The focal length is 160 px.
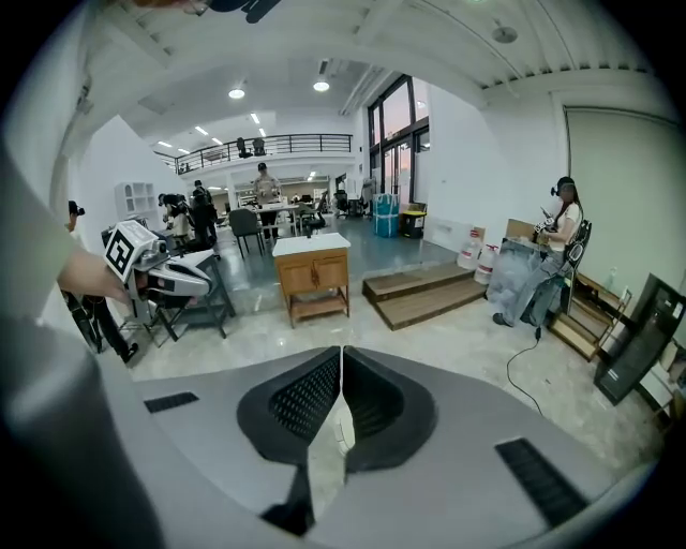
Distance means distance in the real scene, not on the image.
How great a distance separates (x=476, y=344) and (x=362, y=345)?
1.020 metres

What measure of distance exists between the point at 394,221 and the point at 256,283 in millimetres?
2757

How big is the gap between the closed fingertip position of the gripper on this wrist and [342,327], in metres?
1.451

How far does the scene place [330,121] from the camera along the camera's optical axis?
5378 mm

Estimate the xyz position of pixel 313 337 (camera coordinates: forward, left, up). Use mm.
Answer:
(1379, 289, -590)

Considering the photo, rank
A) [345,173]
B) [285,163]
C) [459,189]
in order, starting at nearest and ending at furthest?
[459,189], [285,163], [345,173]

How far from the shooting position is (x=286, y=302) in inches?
53.15

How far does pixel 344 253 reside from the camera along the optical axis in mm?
1288

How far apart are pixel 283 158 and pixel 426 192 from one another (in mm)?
5375

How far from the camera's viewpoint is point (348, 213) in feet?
21.437

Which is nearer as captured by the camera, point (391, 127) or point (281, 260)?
point (281, 260)

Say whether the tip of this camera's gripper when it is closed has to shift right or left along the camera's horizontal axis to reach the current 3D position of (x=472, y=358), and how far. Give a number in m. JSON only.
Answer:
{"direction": "right", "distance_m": 1.026}

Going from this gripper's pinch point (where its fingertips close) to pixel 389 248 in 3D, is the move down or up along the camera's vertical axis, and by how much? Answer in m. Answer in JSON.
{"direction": "up", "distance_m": 0.439}

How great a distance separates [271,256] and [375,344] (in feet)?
6.548

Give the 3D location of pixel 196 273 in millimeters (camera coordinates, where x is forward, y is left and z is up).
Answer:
(232, 268, -5)

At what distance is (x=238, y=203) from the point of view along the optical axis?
5.760m

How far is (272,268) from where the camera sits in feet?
6.614

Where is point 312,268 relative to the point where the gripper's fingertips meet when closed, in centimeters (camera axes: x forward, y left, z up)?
(116.2, 25.7, 7.4)

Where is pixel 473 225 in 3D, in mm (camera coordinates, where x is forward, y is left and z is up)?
(2132, -2003, 717)

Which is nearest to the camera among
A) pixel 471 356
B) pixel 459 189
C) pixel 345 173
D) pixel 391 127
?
pixel 471 356

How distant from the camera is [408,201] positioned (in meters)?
3.986

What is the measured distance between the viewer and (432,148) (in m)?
2.496

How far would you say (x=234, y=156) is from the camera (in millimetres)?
5005

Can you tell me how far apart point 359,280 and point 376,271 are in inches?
9.16

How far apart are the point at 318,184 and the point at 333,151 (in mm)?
1580

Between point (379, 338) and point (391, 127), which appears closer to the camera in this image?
point (379, 338)

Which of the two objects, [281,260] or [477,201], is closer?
[281,260]
